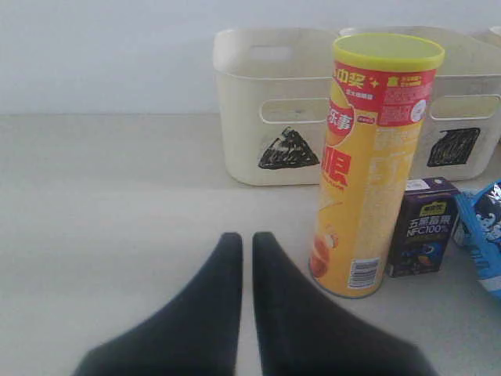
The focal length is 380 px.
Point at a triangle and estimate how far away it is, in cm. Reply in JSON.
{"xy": [289, 150], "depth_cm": 45.1}
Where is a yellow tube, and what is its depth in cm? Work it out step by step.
Pixel: (371, 164)
Edges: (323, 150), (408, 174)
Size in pixels = sqrt((408 - 323)^2 + (174 - 150)^2) = 88 px
True size ≈ 6.1 cm
Distance from the camera = focal length * true size / size in pixels = 380 * 6.1 / 88 = 26.3 cm
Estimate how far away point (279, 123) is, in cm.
42.9
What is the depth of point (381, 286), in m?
0.349
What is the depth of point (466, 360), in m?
0.288
